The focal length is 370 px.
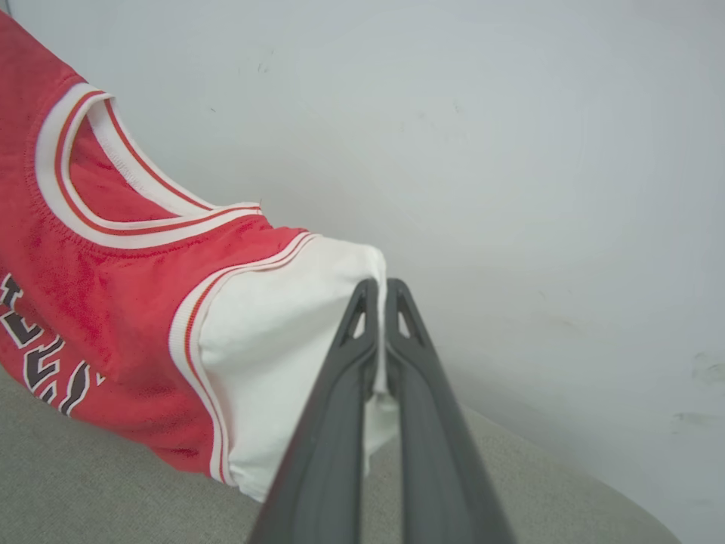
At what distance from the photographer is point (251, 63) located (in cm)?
53.3

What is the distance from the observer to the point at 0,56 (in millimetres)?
245

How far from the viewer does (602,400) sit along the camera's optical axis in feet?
1.777

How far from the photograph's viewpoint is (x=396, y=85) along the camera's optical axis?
458 millimetres

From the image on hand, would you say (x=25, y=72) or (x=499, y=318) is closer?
(x=25, y=72)

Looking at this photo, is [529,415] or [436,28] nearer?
[436,28]

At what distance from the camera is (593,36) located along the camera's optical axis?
0.348m

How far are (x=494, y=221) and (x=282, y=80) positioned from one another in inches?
14.07

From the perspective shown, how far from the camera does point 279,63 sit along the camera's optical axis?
0.513 meters

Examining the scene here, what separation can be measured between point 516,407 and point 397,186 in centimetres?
42.8

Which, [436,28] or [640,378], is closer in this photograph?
[436,28]

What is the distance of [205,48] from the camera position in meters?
0.555

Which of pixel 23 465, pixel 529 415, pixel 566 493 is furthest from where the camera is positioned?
pixel 529 415

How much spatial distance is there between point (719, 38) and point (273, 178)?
22.51 inches

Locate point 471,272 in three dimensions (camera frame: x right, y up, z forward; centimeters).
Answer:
(16.0, 0.0, 53.6)

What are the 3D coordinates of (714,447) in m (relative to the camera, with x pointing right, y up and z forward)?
(0.515, -0.258, 0.495)

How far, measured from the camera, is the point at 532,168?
43.4cm

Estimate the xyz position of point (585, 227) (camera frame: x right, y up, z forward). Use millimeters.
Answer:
(274, 56, 437)

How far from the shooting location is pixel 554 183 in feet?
1.414

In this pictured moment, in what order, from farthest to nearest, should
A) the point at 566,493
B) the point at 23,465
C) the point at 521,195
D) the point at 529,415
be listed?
the point at 529,415
the point at 521,195
the point at 566,493
the point at 23,465

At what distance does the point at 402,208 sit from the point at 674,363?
425 mm

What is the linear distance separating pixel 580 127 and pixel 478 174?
12.3 centimetres

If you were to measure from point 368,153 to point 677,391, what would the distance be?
21.44 inches
